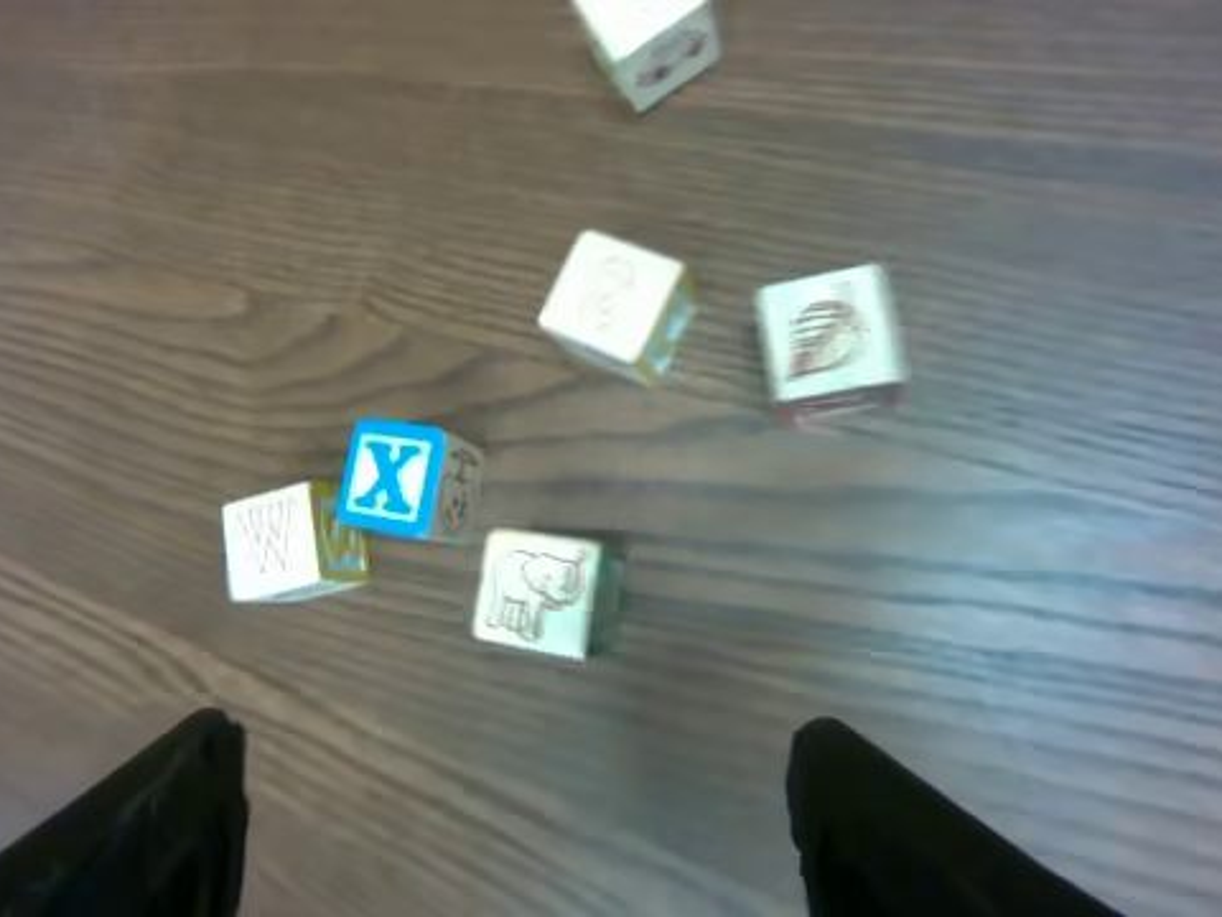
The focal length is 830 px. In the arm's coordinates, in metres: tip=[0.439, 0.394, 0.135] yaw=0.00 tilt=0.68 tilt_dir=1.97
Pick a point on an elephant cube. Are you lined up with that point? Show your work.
Elephant cube: at (553, 574)
Where the gripper would land if lowered straight down: (691, 674)
Gap right in the image ≈ -0.031 m
Gap up in the image ≈ 0.026 m
Image right, in the arm's axes = (cos(yaw), sin(yaw)) = (cos(0.00), sin(0.00)) = (1.000, 0.000)
Image up, in the arm's axes = (-sin(yaw), cos(yaw)) = (0.000, 1.000)
Move = gap right × image right + gap up × image up = -0.031 × (1.000, 0.000) + 0.026 × (0.000, 1.000) = (-0.031, 0.026) m
Goal = tip + move = (0.439, 0.394) + (-0.031, 0.026) = (0.408, 0.420) m
Length of the move = √((-0.031)² + 0.026²) = 0.040 m
Lined up (within 0.02 m)? 0.040 ≥ 0.02, so no
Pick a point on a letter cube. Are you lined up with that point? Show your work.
Letter cube: at (622, 306)
Where the gripper would land if lowered straight down: (691, 674)
Gap right in the image ≈ -0.012 m
Gap up in the image ≈ 0.095 m
Image right, in the arm's axes = (cos(yaw), sin(yaw)) = (cos(0.00), sin(0.00)) = (1.000, 0.000)
Image up, in the arm's axes = (-sin(yaw), cos(yaw)) = (0.000, 1.000)
Move = gap right × image right + gap up × image up = -0.012 × (1.000, 0.000) + 0.095 × (0.000, 1.000) = (-0.012, 0.095) m
Goal = tip + move = (0.439, 0.394) + (-0.012, 0.095) = (0.427, 0.489) m
Length of the move = √((-0.012)² + 0.095²) = 0.096 m
Lined up (within 0.02 m)? 0.096 ≥ 0.02, so no
